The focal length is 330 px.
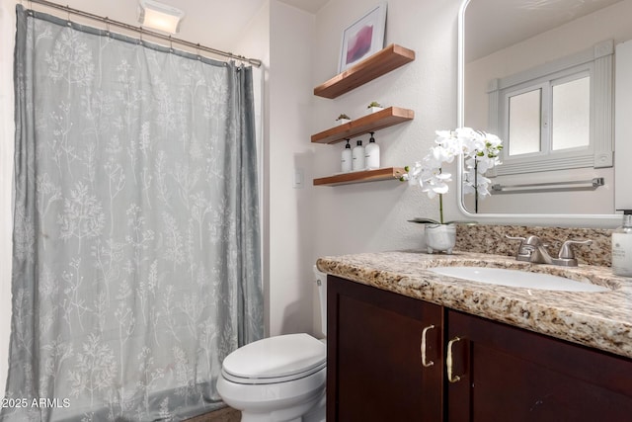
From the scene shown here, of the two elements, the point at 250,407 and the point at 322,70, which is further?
the point at 322,70

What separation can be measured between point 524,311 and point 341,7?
1.98 metres

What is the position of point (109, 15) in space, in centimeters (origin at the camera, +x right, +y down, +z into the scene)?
(-132, -125, 213)

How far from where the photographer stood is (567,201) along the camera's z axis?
3.30 ft

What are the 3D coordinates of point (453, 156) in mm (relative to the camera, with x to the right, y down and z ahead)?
(482, -190, 1165)

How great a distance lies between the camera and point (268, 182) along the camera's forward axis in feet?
6.72

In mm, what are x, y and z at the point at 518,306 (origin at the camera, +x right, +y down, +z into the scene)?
(347, 164, 569)

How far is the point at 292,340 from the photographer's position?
1.64 m

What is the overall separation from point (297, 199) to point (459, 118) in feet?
3.68

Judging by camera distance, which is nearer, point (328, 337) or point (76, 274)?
point (328, 337)

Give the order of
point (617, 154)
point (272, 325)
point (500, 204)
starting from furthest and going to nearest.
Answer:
point (272, 325) → point (500, 204) → point (617, 154)

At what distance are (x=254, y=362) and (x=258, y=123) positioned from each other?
4.58ft

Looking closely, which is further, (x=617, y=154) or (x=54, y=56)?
(x=54, y=56)

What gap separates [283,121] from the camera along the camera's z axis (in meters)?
2.08

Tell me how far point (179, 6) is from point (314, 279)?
1.89 metres

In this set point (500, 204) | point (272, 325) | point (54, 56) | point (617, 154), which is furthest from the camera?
point (272, 325)

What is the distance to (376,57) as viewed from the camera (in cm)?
151

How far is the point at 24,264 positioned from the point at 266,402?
1179mm

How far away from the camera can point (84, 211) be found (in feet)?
5.04

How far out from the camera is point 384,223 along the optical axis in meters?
1.65

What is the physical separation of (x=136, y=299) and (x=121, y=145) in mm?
763

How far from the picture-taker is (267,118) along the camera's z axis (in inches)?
81.0

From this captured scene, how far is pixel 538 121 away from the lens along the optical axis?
3.49 ft
